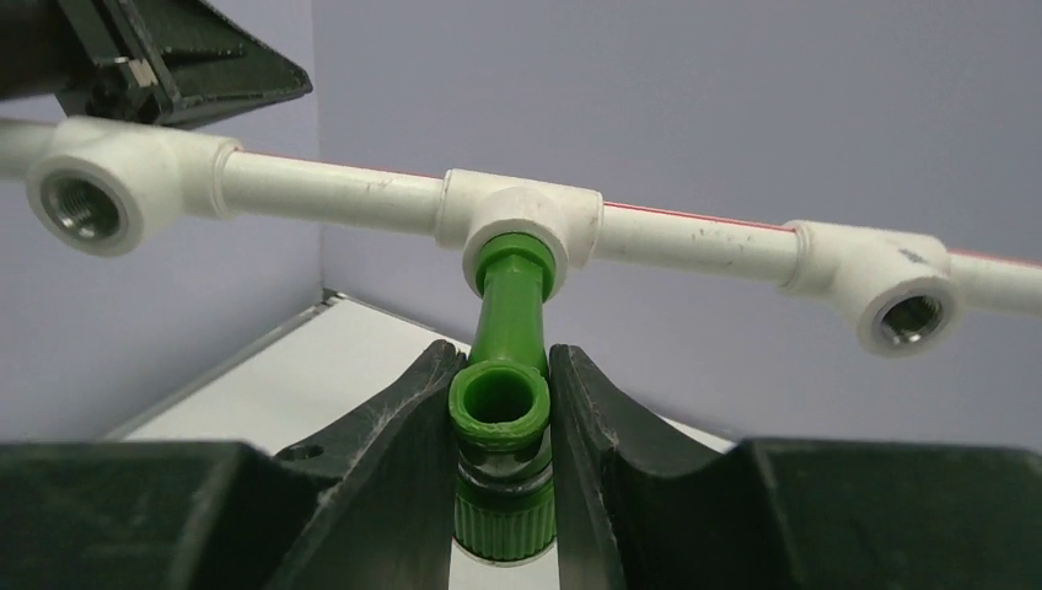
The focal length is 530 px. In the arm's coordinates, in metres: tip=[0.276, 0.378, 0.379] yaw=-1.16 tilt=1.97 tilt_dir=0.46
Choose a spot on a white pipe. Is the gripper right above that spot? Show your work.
White pipe: at (280, 187)
Where the gripper would land: (507, 357)
Error right in the picture: about -0.092 m
Error up in the picture: about 0.076 m
Picture right, in the arm's axes = (cos(yaw), sin(yaw)) = (cos(-1.16), sin(-1.16)) = (0.399, -0.917)
Picture up, in the arm's axes = (-sin(yaw), cos(yaw)) = (0.917, 0.399)
Move = error right * picture right + error up * picture up = -0.092 * (0.399, -0.917) + 0.076 * (0.917, 0.399) = (0.033, 0.115) m
Goal = tip + move = (0.276, 0.378) + (0.033, 0.115) = (0.309, 0.493) m
Length of the move = sqrt(0.033^2 + 0.115^2) = 0.120 m
Lined up (within 0.02 m)? 0.120 >= 0.02, so no
